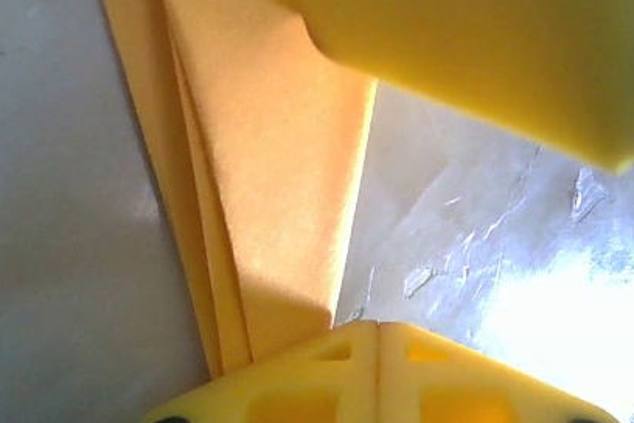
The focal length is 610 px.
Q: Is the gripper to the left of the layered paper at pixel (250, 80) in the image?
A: no
